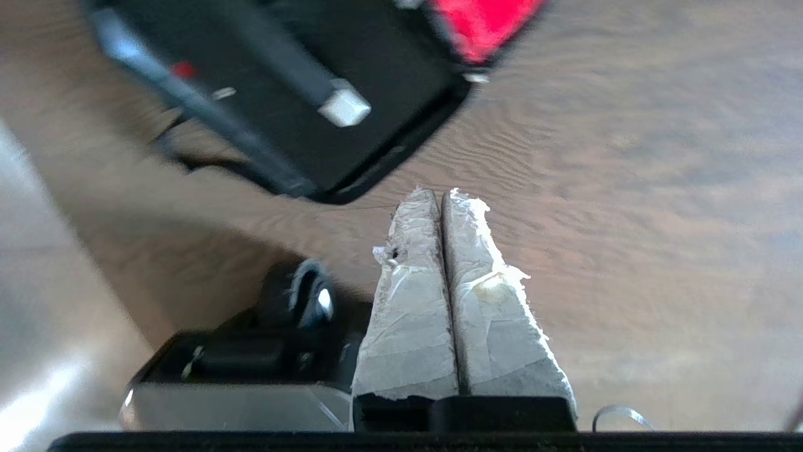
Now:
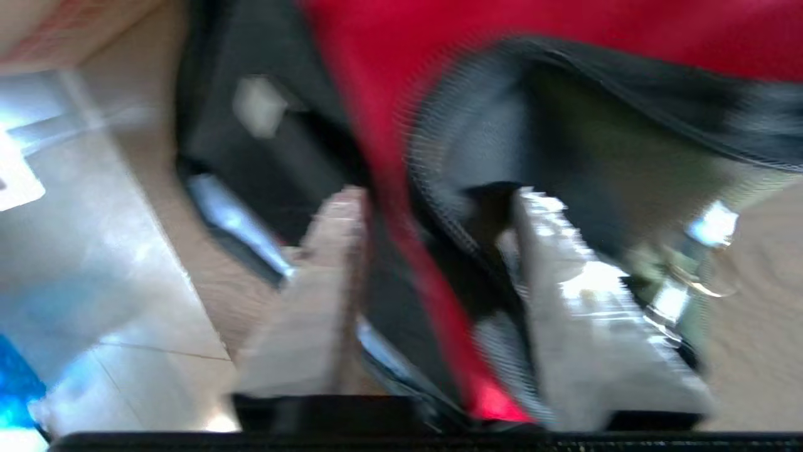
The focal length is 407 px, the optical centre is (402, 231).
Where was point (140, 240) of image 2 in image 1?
out of view
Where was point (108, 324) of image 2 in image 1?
out of view
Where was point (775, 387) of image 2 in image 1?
[507, 187]
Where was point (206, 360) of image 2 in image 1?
[52, 258]
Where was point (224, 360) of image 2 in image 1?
[78, 253]
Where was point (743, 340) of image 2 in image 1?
[492, 159]
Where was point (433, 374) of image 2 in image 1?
[310, 161]
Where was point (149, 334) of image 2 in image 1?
out of view
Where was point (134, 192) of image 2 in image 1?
out of view
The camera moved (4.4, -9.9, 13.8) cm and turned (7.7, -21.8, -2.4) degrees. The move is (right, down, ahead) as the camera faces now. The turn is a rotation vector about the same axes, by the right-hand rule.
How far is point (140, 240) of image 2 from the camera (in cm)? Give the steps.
In image 1: out of view, so can't triangulate
Depth ≈ 66.9 cm
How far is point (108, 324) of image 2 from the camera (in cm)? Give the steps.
In image 1: out of view, so can't triangulate
Depth ≈ 89.8 cm
